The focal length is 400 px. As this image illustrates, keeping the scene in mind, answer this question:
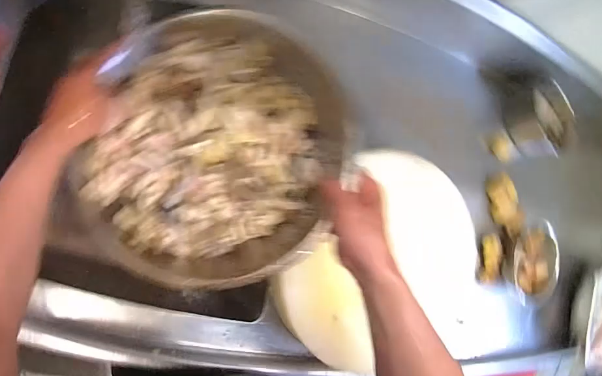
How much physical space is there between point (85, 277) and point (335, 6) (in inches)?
28.63

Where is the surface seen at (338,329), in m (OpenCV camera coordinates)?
(0.061, 0.218, 0.593)

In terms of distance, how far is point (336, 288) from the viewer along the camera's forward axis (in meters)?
0.594

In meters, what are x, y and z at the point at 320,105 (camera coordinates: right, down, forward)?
(0.029, -0.115, 0.556)

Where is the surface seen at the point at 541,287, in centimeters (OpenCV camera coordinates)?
(55.9, 23.0, 78.8)

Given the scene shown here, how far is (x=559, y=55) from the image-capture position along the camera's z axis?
71.1 centimetres

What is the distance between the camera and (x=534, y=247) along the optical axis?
0.777 meters

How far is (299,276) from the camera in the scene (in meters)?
0.568

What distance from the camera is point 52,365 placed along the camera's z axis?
2.335ft

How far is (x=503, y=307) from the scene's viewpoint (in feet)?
2.528

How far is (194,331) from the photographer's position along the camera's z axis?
606mm

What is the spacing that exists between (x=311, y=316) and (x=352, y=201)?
0.733ft

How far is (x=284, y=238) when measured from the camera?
0.556 meters

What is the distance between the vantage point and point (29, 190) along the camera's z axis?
35.5cm
